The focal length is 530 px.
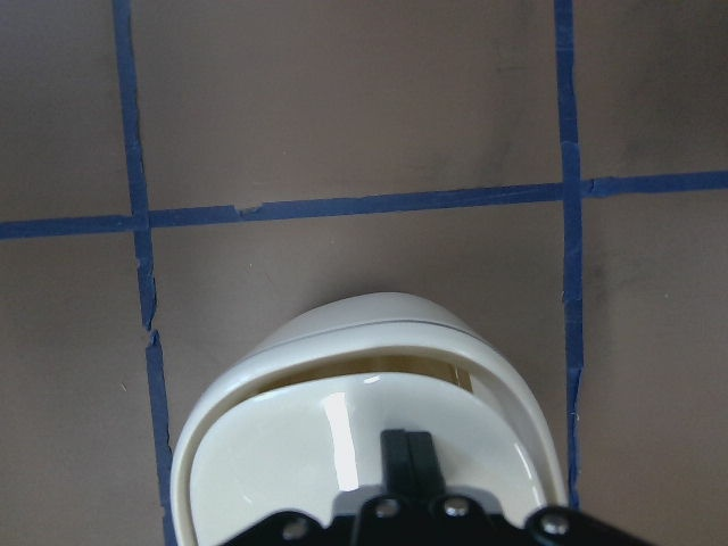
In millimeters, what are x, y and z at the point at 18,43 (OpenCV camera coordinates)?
(-194, -125, 288)

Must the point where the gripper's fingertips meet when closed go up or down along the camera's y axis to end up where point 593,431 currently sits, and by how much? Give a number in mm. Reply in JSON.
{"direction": "down", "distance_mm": 34}

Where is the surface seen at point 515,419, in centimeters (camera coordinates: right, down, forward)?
(4.8, 5.0, 17.5)

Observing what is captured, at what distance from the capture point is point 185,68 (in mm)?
290

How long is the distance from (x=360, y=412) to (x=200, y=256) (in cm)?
17.3

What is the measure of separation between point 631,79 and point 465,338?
203 mm

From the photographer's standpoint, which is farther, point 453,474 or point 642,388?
point 642,388

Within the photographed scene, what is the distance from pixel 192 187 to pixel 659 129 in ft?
0.855

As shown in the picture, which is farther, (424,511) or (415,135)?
(415,135)

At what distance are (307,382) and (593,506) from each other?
233 millimetres

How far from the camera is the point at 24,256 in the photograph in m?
0.302

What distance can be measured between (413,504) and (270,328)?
20.0cm

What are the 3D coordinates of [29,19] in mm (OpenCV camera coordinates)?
(-188, -137, 286)

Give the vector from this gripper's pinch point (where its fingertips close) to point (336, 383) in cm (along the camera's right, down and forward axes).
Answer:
(-2.2, -2.4, 0.5)

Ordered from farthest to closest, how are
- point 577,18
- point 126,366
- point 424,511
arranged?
point 126,366
point 577,18
point 424,511

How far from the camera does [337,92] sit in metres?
0.290

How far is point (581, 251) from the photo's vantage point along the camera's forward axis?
0.295 m

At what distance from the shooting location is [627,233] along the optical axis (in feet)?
0.963

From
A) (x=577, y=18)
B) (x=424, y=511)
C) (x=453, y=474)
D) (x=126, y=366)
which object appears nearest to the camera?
(x=424, y=511)

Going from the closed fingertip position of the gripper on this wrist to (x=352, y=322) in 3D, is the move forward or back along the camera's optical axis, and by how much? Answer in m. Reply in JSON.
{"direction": "forward", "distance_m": 0.032}

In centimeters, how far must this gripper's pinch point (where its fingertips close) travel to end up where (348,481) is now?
2.3

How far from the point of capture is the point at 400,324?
171 millimetres

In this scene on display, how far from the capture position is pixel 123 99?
0.955ft

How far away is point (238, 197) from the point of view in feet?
0.973

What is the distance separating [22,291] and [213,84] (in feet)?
0.537

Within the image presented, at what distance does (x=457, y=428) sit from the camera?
0.165m
